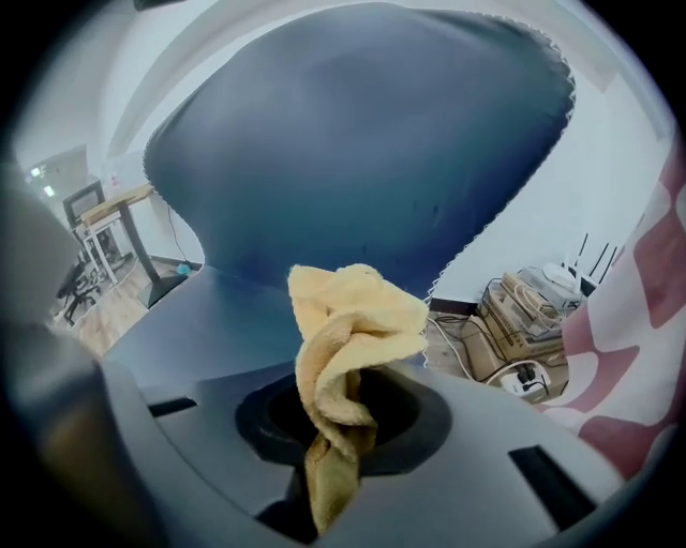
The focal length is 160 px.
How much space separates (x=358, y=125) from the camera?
0.085m

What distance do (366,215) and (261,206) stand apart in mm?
107

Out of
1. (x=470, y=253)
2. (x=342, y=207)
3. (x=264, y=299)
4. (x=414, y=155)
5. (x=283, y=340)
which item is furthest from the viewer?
(x=470, y=253)

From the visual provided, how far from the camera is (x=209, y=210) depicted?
0.169 meters

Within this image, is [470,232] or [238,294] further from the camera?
[238,294]

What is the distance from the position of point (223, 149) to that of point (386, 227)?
0.610 feet

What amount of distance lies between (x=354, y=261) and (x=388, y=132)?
10.5 centimetres

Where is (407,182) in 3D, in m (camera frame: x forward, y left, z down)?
(0.097, -0.041, -0.063)

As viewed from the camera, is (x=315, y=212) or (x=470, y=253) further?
(x=470, y=253)

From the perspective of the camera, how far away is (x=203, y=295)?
194 mm

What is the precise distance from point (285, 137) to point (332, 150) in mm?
43

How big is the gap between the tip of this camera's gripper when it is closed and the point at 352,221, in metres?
0.099

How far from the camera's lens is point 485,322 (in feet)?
1.689

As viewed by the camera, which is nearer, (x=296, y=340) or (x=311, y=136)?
(x=311, y=136)

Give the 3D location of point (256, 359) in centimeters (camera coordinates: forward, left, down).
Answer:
(13.0, 8.4, 7.9)

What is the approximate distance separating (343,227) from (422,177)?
71mm

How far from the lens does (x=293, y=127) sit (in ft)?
0.316

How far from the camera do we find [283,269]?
0.182 meters

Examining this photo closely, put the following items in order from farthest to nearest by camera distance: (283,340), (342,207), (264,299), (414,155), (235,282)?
(235,282) > (264,299) > (283,340) > (342,207) > (414,155)

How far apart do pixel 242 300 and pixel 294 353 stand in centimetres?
11.2

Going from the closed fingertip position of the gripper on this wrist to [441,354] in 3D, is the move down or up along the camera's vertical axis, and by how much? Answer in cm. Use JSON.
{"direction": "down", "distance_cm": 25.4}

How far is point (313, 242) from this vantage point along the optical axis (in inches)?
5.90

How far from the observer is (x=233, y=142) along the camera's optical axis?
0.113 meters

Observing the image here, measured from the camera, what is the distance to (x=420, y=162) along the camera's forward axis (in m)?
0.087

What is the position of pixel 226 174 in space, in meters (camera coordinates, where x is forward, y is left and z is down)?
(0.135, 0.130, -0.108)

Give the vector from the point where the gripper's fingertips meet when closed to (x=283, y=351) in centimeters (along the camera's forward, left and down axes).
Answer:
(3.2, 5.3, 2.0)

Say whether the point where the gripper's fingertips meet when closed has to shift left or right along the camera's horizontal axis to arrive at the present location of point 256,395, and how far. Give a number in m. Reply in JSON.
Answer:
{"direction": "left", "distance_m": 0.030}
